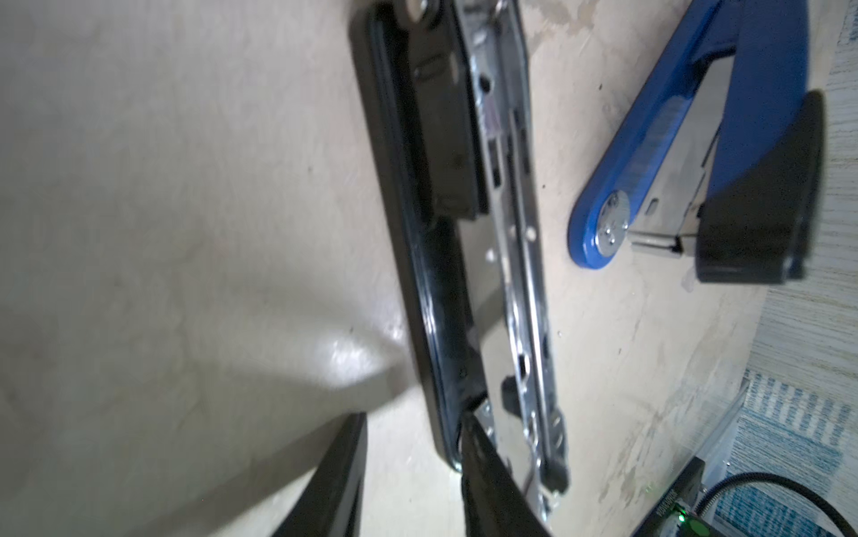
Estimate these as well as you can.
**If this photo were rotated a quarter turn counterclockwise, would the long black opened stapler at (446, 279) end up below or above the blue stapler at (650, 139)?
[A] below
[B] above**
[A] below

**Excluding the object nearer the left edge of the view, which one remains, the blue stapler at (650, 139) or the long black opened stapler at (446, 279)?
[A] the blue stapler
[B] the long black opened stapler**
[A] the blue stapler

